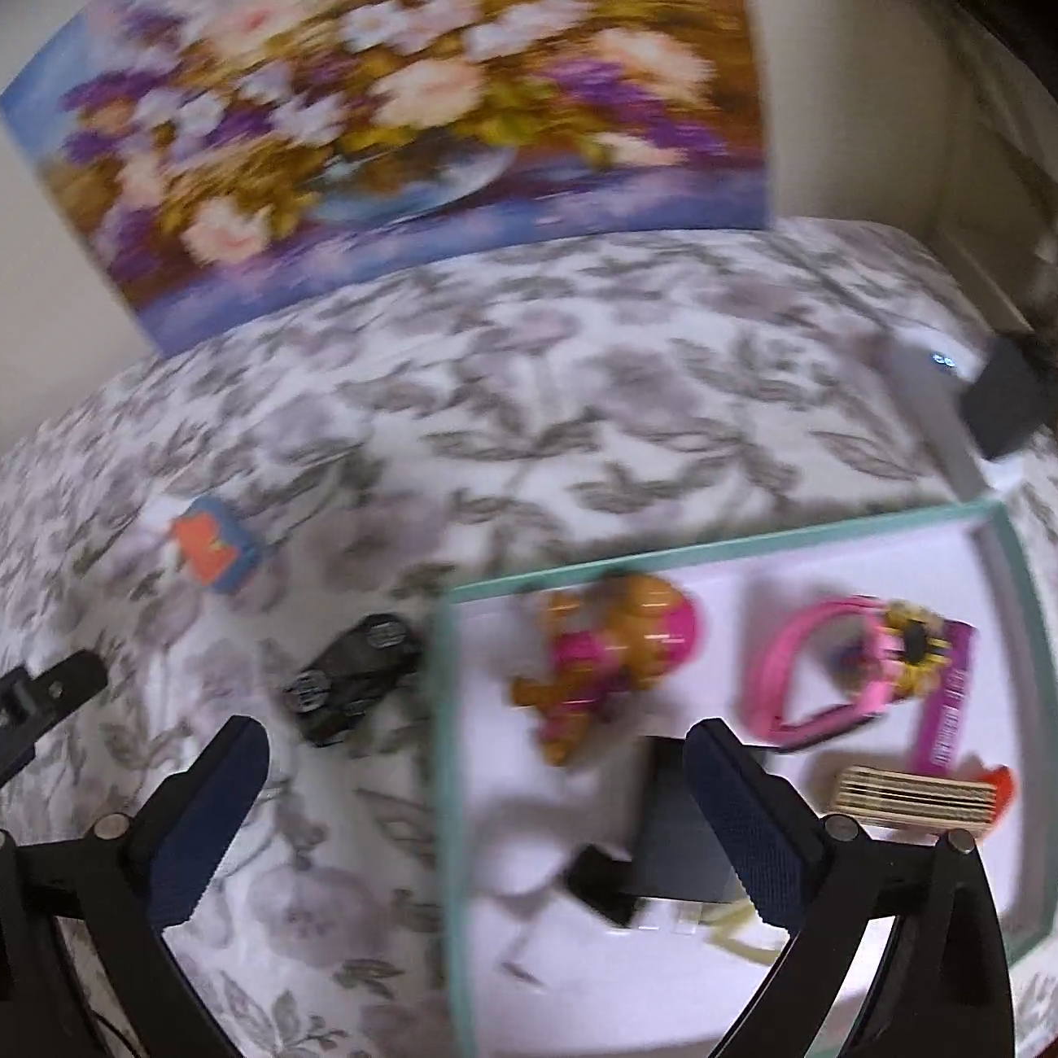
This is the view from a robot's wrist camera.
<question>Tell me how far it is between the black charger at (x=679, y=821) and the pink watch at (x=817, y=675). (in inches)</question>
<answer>Roughly 4.1 inches.</answer>
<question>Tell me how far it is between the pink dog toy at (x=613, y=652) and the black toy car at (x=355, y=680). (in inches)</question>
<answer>Roughly 4.3 inches.</answer>
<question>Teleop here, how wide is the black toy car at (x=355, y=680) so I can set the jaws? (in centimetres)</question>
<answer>Best guess: 3.5 centimetres.</answer>
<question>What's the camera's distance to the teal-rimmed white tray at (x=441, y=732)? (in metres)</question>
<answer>The camera is 0.185 metres from the teal-rimmed white tray at (x=441, y=732).</answer>
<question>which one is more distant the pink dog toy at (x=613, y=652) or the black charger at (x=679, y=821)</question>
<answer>That would be the pink dog toy.</answer>
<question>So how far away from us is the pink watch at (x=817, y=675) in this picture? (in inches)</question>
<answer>Its depth is about 6.8 inches.</answer>
